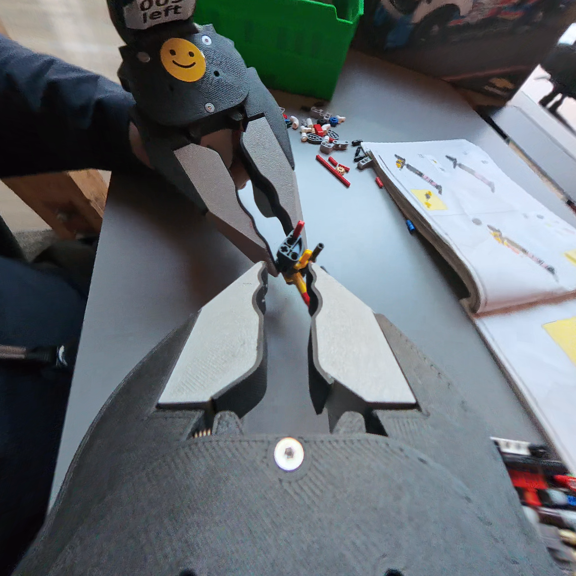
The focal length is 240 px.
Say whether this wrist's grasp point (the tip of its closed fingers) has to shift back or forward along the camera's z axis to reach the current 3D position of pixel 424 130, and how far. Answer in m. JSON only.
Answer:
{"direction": "forward", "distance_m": 0.237}

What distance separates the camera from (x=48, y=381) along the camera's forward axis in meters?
0.184

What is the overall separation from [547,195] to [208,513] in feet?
1.694

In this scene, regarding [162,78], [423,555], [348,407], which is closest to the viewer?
[423,555]

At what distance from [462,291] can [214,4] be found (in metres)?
0.455

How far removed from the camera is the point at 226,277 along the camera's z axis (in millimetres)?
220

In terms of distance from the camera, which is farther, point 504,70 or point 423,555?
point 504,70

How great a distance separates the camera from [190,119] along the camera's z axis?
0.489 feet

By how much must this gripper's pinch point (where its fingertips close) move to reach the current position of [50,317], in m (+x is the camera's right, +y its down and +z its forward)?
(-0.226, 0.042, 0.078)

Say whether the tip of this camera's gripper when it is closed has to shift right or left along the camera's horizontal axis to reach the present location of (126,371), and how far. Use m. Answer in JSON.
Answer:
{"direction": "left", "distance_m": 0.115}

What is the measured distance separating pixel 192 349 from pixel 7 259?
11.99 inches

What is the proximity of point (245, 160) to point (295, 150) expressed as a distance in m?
0.185

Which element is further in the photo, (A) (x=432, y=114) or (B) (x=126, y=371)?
(A) (x=432, y=114)

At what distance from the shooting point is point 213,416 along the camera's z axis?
0.064 metres

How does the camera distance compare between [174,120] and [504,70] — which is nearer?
[174,120]

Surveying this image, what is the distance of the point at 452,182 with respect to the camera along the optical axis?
31.9cm

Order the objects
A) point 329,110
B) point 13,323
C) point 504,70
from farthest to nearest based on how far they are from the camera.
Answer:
1. point 504,70
2. point 329,110
3. point 13,323

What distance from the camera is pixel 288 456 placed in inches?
2.07

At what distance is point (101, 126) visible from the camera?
0.227m

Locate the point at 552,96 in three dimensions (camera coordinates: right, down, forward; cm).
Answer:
(175.9, -127.5, 160.9)

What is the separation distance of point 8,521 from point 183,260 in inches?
8.32

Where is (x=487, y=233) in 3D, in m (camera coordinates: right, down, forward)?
(0.222, -0.061, 0.269)

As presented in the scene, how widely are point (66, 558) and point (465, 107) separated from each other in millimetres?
663

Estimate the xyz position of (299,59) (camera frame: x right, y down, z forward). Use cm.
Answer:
(1.7, -32.7, 34.6)

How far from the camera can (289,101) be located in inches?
14.87

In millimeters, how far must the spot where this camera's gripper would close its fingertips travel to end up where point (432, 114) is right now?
465

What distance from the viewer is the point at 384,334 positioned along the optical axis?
85 millimetres
